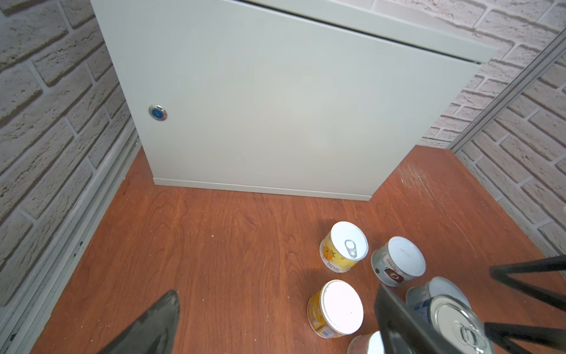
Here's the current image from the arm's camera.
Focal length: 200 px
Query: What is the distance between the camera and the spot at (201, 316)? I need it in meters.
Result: 0.315 m.
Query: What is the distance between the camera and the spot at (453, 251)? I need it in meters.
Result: 0.502 m.
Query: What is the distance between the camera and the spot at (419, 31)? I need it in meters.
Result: 0.264 m.
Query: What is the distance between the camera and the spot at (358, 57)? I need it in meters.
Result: 0.281 m.
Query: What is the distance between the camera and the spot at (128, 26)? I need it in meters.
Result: 0.239 m.
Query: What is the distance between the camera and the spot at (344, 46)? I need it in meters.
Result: 0.271 m.
